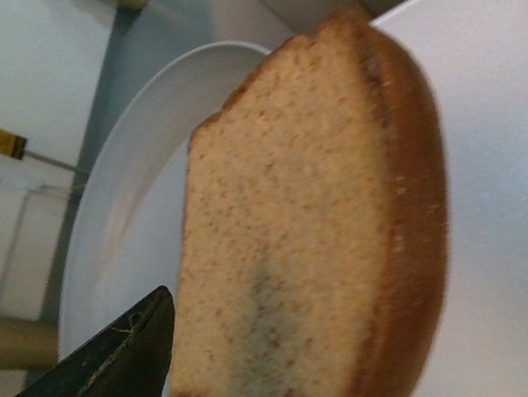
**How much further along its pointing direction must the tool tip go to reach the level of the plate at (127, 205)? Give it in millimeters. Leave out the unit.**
168

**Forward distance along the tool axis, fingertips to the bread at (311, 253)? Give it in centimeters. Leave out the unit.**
2.4

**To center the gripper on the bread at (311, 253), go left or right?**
left

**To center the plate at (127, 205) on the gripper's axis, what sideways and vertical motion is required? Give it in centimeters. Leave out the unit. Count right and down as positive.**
[-12.9, 7.7]

